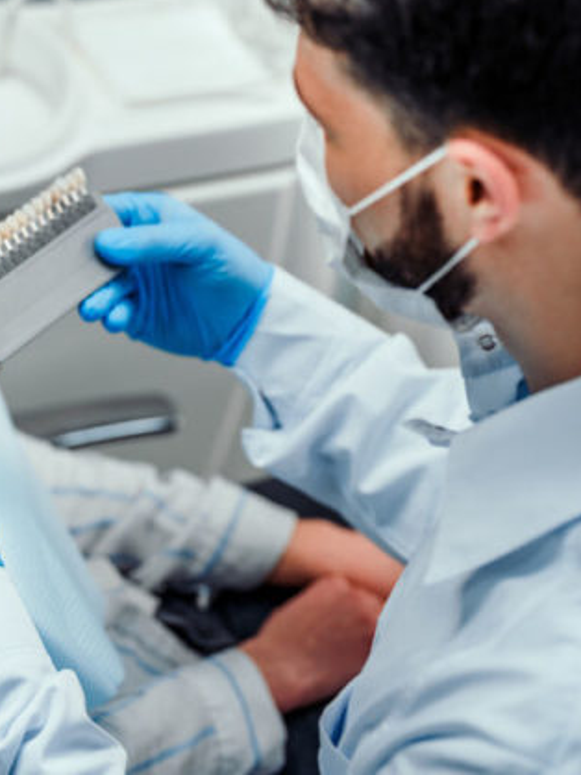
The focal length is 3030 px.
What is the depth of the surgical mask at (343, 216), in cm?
174.9
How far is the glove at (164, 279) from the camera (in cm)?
185.0
